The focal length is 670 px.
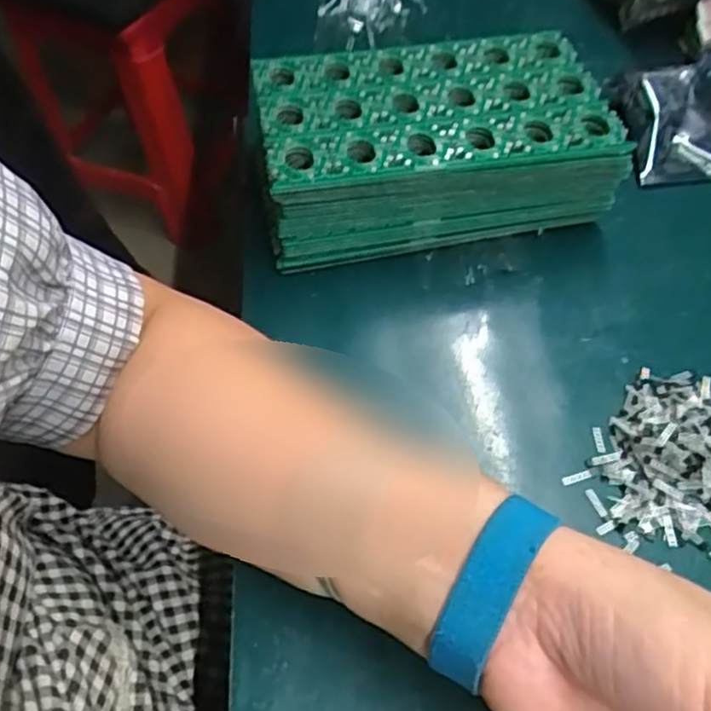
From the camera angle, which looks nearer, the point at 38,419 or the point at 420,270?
the point at 38,419

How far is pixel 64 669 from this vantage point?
31.2 centimetres

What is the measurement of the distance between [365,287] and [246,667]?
0.22m

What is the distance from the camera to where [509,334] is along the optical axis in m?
0.38

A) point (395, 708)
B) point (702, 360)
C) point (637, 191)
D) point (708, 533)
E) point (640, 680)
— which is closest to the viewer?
point (640, 680)

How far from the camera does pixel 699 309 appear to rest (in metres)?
0.40

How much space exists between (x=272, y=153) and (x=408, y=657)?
0.861 feet

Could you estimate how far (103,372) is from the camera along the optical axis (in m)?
0.29

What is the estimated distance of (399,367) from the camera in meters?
0.38

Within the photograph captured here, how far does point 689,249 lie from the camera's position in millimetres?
431

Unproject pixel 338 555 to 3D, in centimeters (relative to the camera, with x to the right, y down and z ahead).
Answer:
(-0.6, 7.1, 23.8)

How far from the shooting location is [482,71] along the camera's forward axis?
0.44 meters

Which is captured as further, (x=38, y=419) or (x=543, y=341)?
(x=543, y=341)

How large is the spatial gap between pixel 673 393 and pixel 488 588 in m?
0.19

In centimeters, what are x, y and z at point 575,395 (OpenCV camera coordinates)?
(11.9, 2.2, 36.3)

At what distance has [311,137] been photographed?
37.9cm

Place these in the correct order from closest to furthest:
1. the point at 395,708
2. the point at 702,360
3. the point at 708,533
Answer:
the point at 395,708 < the point at 708,533 < the point at 702,360

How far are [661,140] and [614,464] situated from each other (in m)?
0.27

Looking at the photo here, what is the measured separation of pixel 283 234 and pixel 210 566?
0.21 meters

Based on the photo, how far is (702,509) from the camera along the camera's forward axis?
31.8 centimetres

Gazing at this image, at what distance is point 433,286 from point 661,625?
25.5cm

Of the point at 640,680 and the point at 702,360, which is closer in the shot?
the point at 640,680

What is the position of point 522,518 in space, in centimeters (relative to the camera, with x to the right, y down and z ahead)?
(5.4, 5.3, 21.9)
